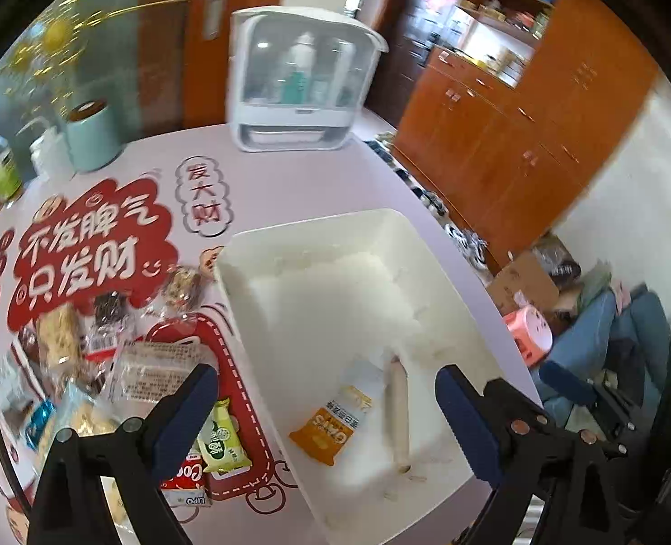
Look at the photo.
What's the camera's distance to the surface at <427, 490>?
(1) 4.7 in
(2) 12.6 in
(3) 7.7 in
3
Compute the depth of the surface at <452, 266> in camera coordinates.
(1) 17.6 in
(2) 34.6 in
1
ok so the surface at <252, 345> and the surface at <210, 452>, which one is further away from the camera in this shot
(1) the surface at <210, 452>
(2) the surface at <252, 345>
2
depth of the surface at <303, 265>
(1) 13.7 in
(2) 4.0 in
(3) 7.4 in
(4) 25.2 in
1
